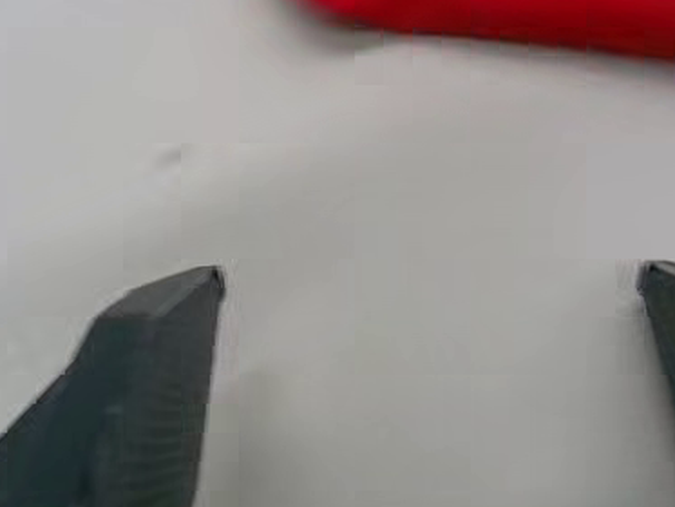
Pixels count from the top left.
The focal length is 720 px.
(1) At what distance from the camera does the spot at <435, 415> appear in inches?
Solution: 4.1 in.
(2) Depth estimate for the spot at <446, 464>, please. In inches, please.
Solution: 4.0 in.
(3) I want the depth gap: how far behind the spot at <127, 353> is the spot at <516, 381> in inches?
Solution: 1.3 in.
